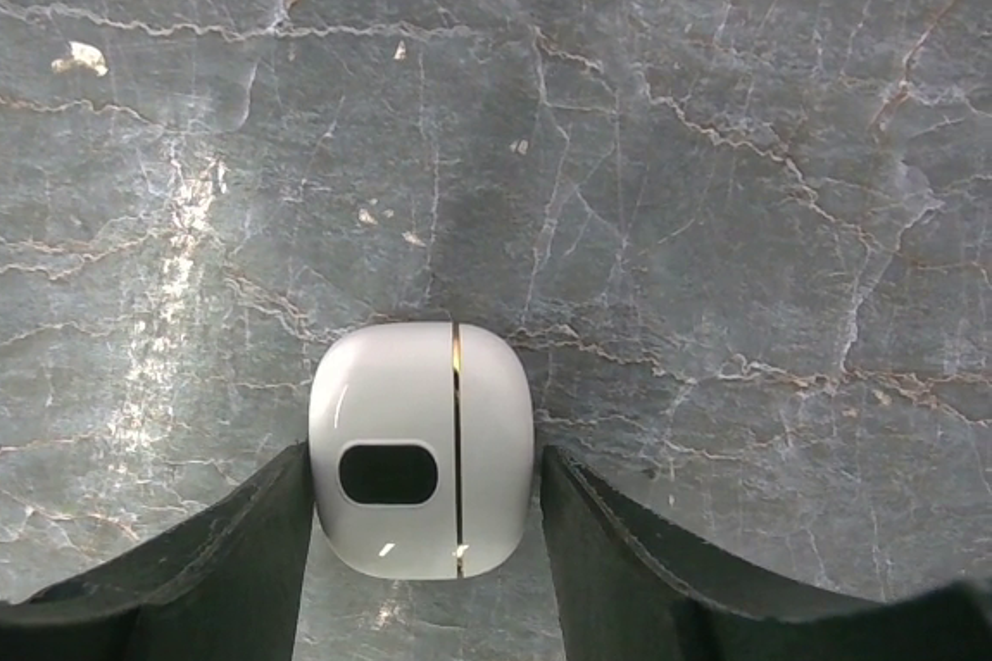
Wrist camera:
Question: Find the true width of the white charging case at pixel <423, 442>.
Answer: about 44 mm

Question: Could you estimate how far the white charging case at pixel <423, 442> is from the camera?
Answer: about 130 mm

